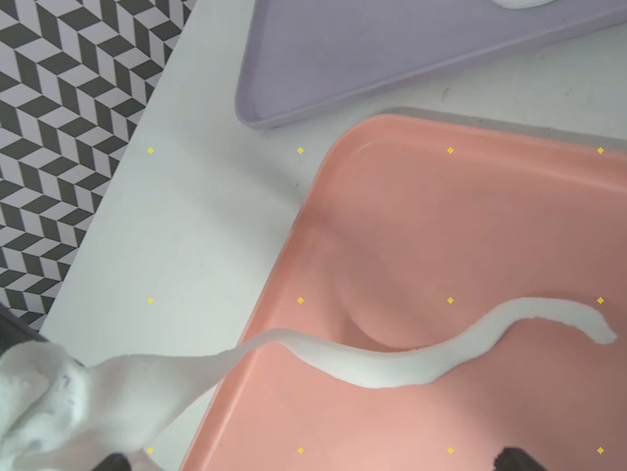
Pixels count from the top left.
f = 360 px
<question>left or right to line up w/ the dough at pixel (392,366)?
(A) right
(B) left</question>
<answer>(A)</answer>
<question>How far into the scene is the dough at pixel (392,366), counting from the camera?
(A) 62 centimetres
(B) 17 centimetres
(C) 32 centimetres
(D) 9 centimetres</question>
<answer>(B)</answer>
